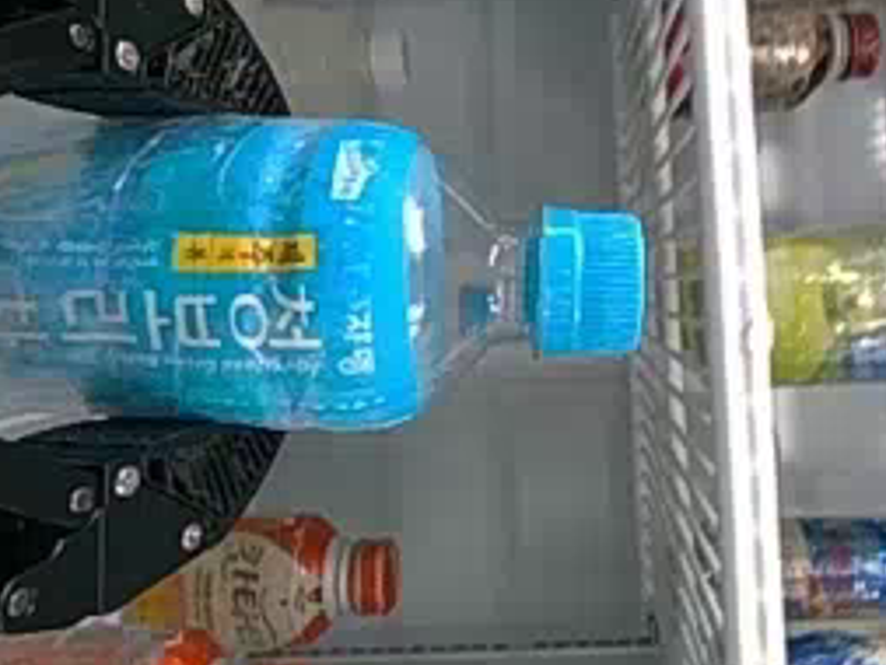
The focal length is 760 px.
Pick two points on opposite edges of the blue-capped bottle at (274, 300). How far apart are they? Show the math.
True size ~ 6.0 cm
Endpoints: (271, 424), (280, 120)
Size in pixels = sqrt((280 - 271)**2 + (424 - 120)**2) = 304 px
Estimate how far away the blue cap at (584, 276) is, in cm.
16.3
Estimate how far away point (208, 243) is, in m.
0.136
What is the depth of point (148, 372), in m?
0.143
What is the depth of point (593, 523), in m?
0.547
